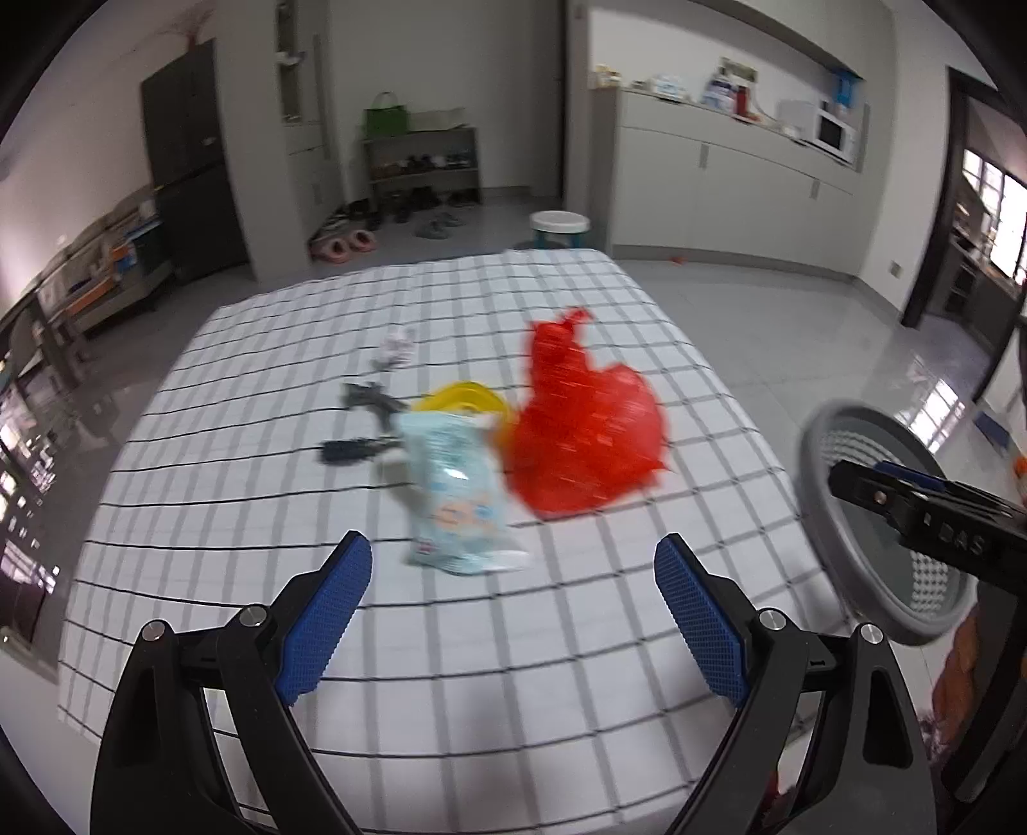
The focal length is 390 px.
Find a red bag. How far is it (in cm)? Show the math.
Position in the image: (590, 436)
Edges: (511, 434), (648, 386)
Apparent size = sqrt((648 - 511)^2 + (434 - 386)^2) = 145 px
True size: about 9.8 cm
Distance = focal length * true size / apparent size = 390 * 9.8 / 145 = 26.4 cm
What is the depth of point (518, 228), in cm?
202.3
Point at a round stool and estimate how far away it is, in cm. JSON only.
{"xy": [569, 224], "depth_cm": 149.1}
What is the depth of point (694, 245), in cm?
163.6
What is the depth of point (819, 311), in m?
1.477
